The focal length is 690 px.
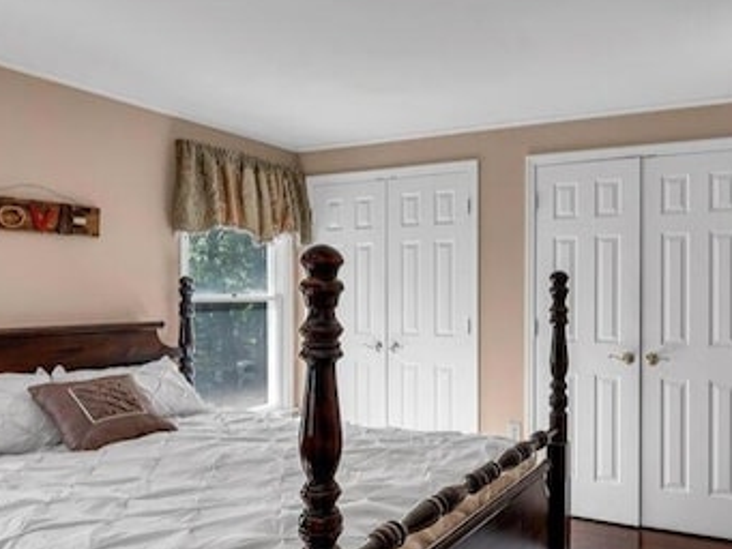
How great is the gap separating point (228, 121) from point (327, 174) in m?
0.85

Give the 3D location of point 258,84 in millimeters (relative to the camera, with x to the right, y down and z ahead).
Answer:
(-520, -960, 3571)

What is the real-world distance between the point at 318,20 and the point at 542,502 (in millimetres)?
2099

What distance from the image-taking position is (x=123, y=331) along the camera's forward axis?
3.78 metres

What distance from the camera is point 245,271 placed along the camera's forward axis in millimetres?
4811

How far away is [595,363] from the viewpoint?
3852 millimetres

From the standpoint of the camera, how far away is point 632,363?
3.72 m

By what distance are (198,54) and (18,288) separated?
137 centimetres

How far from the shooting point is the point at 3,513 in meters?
2.13

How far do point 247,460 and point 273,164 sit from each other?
8.63ft

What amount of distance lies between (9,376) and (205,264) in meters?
1.53

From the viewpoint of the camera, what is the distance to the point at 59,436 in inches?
118

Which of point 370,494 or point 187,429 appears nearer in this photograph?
point 370,494

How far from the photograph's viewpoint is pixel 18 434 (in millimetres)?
2938

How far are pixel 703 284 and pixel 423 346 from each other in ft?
5.98

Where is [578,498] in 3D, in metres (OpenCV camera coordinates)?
(1.25, 1.31, 3.91)

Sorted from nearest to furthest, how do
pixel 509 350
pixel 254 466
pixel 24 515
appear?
pixel 24 515 → pixel 254 466 → pixel 509 350

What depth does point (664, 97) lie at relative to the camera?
3491mm

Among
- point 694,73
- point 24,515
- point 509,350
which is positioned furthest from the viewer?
point 509,350

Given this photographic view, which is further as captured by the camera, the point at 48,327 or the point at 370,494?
the point at 48,327

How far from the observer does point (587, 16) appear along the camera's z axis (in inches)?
97.5

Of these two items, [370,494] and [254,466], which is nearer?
[370,494]

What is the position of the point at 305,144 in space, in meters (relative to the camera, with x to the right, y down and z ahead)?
(-0.40, -0.92, 4.94)
